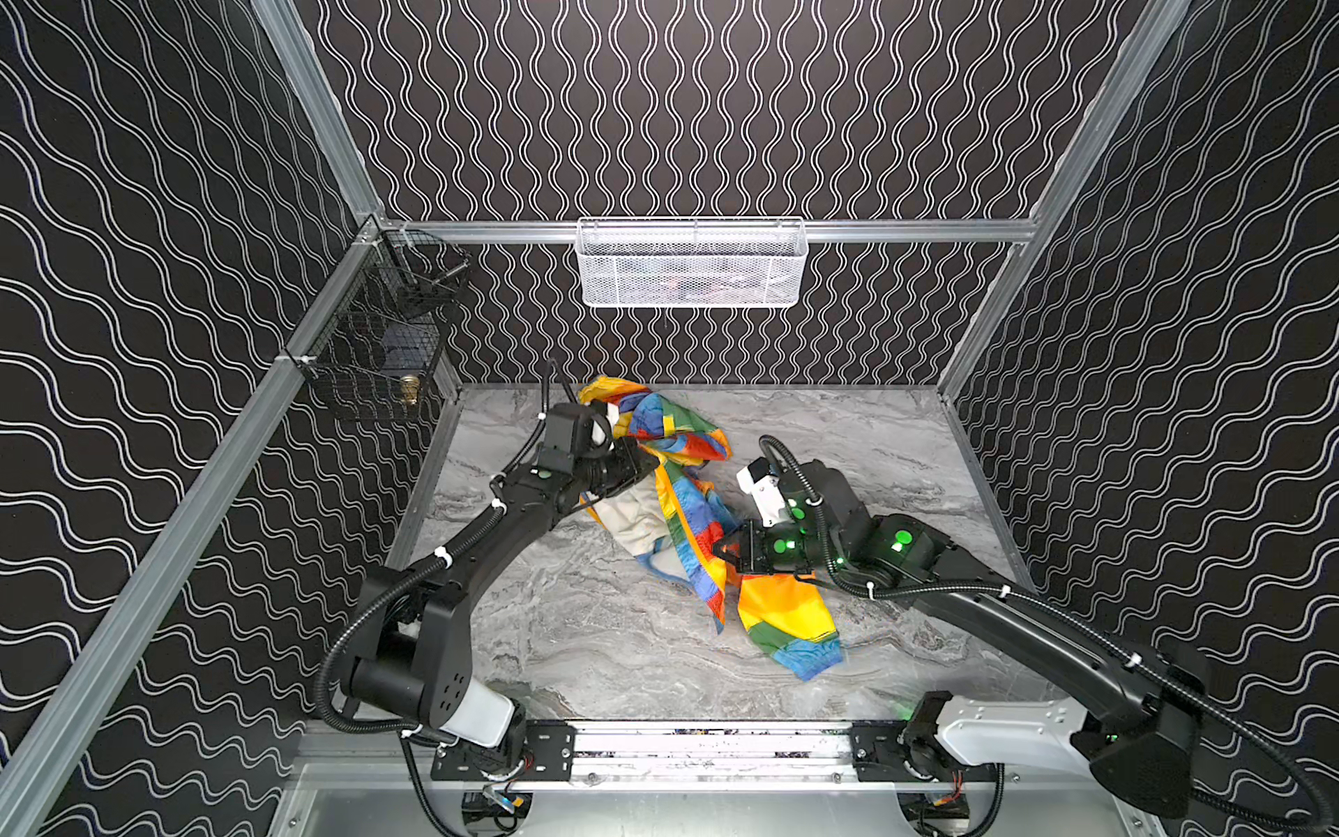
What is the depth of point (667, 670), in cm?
83.6
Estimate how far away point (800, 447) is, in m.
1.119
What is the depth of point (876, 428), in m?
1.152
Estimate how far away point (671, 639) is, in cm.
86.0
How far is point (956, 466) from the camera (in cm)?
108.4
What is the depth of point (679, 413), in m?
1.039
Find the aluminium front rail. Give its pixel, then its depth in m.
(651, 759), 0.762 m
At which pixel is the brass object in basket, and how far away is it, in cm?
(409, 381), 82.4 cm
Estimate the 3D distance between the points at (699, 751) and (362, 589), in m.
0.550
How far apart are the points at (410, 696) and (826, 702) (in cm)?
61.7
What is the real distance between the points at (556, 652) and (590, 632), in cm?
6.1
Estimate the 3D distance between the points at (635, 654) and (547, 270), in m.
0.746
